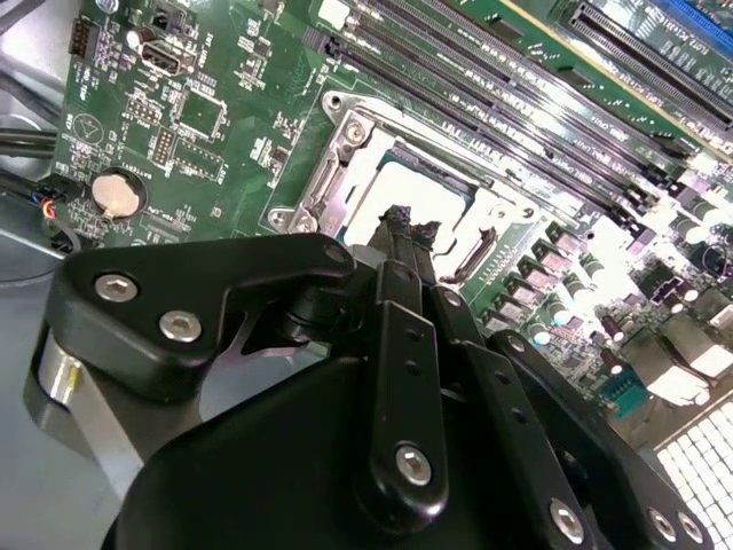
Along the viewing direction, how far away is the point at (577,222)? 199 mm or so.
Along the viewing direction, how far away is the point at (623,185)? 186 mm or so.
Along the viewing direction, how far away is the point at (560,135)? 179 mm or so.
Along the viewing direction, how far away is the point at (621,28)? 157 mm or so.
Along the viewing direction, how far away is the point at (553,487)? 69 mm or so.
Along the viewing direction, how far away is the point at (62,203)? 190 mm or so.
